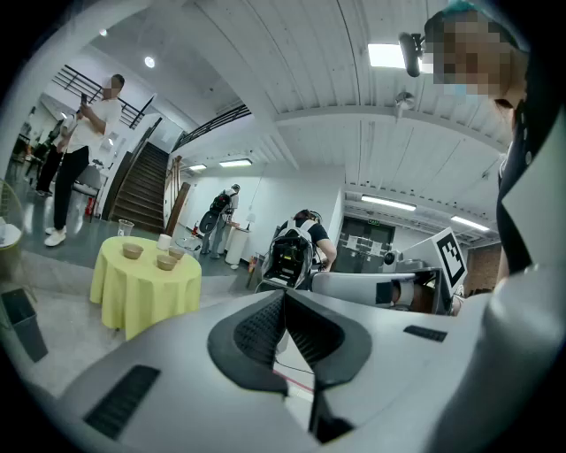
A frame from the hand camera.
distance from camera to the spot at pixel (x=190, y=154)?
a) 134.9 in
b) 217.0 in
a
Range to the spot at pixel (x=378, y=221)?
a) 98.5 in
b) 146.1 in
b
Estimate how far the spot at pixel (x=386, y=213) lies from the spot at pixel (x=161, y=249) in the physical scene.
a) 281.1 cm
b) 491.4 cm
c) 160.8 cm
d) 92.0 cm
b
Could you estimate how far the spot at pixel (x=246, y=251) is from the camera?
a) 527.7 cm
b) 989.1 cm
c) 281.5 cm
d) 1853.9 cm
c
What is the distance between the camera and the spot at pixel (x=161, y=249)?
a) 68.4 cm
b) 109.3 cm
a
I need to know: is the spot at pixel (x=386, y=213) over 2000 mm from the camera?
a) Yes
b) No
a
